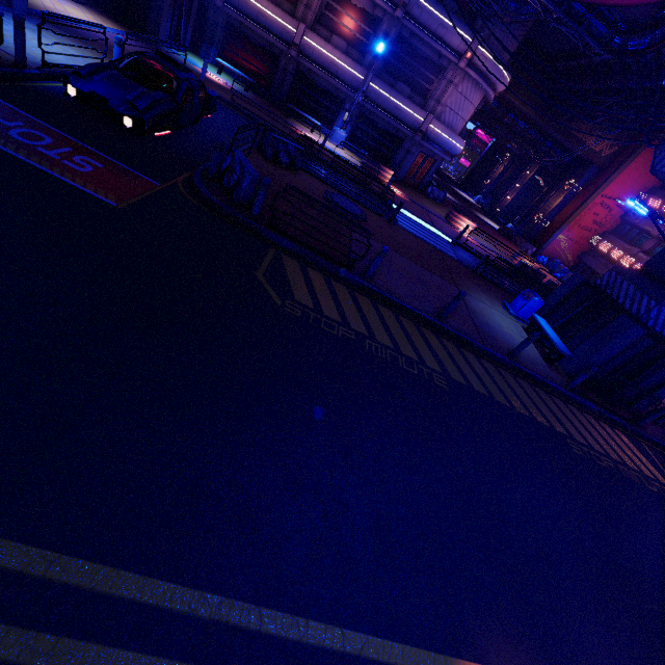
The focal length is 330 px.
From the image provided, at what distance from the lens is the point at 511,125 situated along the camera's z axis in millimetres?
33250

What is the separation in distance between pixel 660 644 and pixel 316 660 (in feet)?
20.9

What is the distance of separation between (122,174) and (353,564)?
8.99 meters

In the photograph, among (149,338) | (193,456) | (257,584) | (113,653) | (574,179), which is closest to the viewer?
(113,653)

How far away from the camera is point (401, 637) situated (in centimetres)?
370

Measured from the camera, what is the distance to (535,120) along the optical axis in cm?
3077

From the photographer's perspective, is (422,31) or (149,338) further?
(422,31)

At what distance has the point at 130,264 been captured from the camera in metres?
5.73

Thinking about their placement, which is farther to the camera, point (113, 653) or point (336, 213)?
point (336, 213)

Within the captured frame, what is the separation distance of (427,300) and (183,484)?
9.06 meters

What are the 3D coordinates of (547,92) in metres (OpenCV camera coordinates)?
(18.35, -20.48, 28.44)

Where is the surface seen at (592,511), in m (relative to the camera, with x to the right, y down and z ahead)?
(5.71, 3.93, 7.29)

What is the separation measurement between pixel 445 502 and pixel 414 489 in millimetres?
615

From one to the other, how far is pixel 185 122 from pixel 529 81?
31.3 m

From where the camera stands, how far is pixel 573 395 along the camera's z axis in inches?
445

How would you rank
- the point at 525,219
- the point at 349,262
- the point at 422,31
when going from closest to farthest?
the point at 349,262 → the point at 422,31 → the point at 525,219

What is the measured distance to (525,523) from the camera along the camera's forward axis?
235 inches

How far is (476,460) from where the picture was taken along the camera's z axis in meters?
6.56

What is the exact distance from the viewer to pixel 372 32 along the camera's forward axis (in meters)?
21.4

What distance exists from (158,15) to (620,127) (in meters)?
22.5

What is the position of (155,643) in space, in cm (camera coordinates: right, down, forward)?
(-147, 259, 277)

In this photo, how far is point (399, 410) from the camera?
6.49 m

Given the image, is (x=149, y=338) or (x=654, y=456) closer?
(x=149, y=338)
